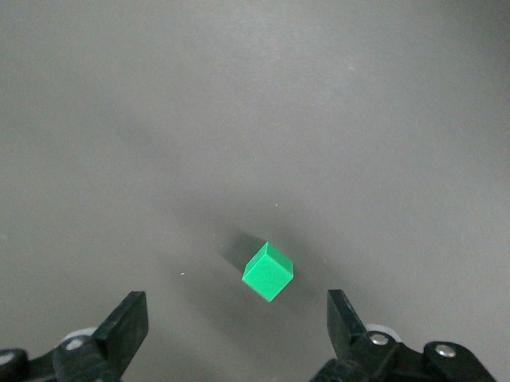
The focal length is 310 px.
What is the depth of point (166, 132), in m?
0.301
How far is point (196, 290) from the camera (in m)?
0.327
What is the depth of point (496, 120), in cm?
27.8
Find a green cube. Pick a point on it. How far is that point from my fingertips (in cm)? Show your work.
Where the fingertips would meet: pixel (238, 311), depth ≈ 16.4 cm
Green cube: pixel (269, 270), depth ≈ 28.1 cm
Ahead = object depth - fingertip depth = 28.1 - 16.4 = 11.7 cm
Right of the fingertips ≈ 2.1 cm
Down from the fingertips ≈ 0.7 cm
Distance = sqrt(ahead^2 + right^2 + down^2) = sqrt(11.7^2 + 2.1^2 + 0.7^2) = 11.9 cm
